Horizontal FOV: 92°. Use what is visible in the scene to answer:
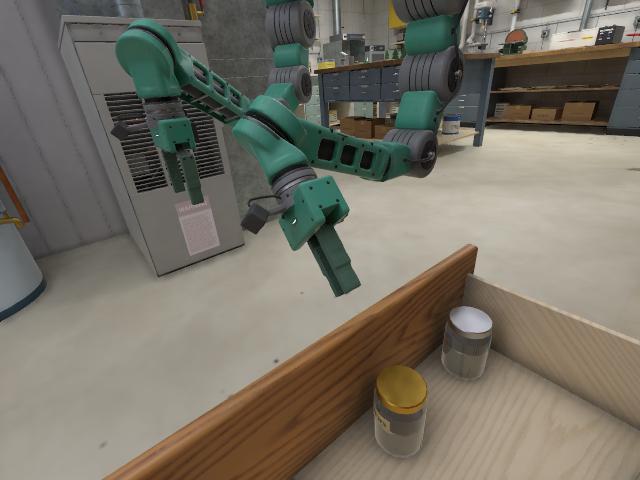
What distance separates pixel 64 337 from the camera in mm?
1114

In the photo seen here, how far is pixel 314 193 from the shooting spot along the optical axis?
35.6 cm

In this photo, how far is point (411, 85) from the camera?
2.160 ft

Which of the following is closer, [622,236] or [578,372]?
[578,372]

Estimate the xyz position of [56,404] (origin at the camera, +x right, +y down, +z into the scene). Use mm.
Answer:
(-734, 458, 868)

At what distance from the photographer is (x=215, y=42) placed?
4.724 ft

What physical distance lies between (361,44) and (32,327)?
5.897 metres

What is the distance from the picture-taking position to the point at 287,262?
1.472 metres

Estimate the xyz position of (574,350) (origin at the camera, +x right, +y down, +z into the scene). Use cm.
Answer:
(31.2, 13.5, 38.1)

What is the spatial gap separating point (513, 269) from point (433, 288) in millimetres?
1094

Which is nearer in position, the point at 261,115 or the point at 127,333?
the point at 261,115

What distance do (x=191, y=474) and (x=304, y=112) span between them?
5.096 meters

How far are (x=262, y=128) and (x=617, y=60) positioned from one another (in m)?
5.141

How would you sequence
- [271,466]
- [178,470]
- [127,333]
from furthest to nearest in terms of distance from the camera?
[127,333] > [271,466] > [178,470]

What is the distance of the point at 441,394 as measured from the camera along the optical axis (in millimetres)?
412

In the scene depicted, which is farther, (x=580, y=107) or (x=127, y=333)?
(x=580, y=107)

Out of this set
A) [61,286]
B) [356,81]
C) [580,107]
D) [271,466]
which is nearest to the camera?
[271,466]

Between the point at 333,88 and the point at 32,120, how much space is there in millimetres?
2650

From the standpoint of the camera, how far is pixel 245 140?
0.408 m

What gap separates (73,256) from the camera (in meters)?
1.699

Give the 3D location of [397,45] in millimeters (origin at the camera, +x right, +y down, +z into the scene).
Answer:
(1409, -3536, 5660)

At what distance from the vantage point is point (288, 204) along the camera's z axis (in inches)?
15.03

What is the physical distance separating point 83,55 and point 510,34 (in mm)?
4894
